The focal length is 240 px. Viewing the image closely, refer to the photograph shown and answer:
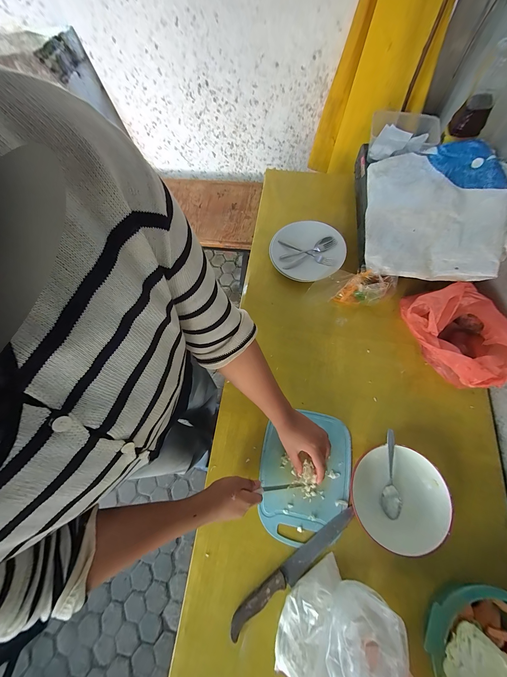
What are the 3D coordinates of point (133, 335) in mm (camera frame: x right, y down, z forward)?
(-112, -3, 224)

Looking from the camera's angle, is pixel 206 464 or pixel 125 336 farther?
pixel 206 464

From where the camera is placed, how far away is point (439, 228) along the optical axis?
0.550m

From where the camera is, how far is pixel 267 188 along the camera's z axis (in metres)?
0.783

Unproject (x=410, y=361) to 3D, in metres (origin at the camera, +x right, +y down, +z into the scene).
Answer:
(0.379, 0.057, 0.581)

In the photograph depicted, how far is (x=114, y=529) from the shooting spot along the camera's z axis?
0.336 m

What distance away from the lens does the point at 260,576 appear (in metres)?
0.442

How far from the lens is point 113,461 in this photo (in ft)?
0.796

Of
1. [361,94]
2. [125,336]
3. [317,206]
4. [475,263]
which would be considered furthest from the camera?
[361,94]

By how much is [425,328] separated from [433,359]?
71 mm

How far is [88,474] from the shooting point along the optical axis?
0.222 m

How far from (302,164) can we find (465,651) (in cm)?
151.1

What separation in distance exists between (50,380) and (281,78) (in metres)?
1.221

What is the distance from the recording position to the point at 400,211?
57.3cm

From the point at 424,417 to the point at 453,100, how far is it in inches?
41.96

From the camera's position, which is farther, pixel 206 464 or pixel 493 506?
pixel 206 464

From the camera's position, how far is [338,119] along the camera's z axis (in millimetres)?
939

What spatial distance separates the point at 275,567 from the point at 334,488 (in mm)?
177

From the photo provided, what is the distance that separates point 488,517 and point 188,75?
1.581 metres

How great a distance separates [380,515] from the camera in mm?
464

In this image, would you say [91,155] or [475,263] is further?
[475,263]

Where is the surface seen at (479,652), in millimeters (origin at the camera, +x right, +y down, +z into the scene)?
(314, 436, 335)

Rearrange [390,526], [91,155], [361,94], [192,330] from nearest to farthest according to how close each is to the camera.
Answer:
[91,155] → [192,330] → [390,526] → [361,94]
